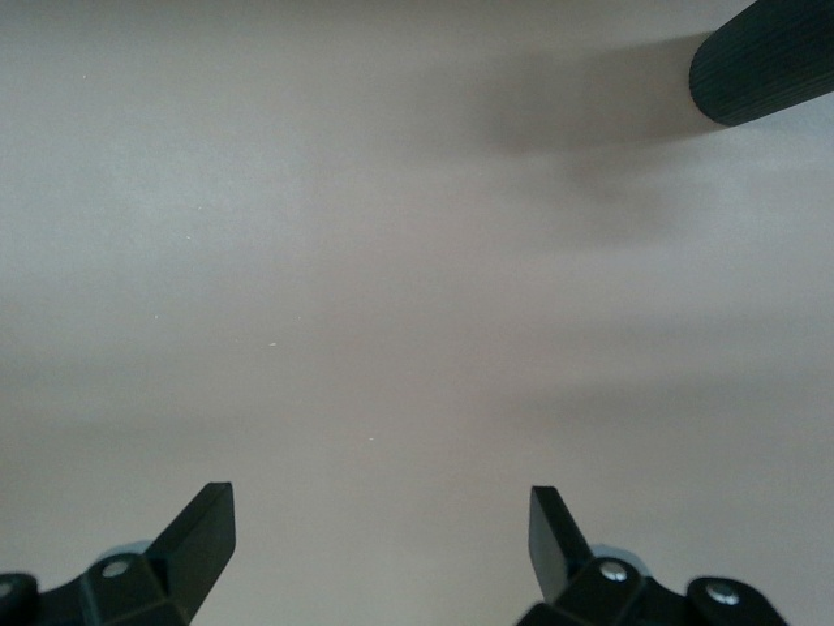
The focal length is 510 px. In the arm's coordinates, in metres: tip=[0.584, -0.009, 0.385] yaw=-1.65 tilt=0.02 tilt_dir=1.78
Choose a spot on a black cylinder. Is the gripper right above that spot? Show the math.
Black cylinder: at (769, 61)
Where the gripper would land: (415, 326)
Offset right in the image ≈ 0.278 m
Offset up in the image ≈ 0.223 m
Image right, in the arm's axes = (cos(yaw), sin(yaw)) = (cos(-1.65), sin(-1.65)) = (-0.079, -0.997)
Image up, in the arm's axes = (-sin(yaw), cos(yaw)) = (0.997, -0.079)
Move = offset right × image right + offset up × image up = 0.278 × (-0.079, -0.997) + 0.223 × (0.997, -0.079) = (0.200, -0.295) m
Target = tip + move = (0.584, -0.009) + (0.200, -0.295) = (0.784, -0.304) m
Length of the move = √(0.200² + (-0.295)²) = 0.356 m
Lined up (within 0.02 m)? 0.356 ≥ 0.02, so no
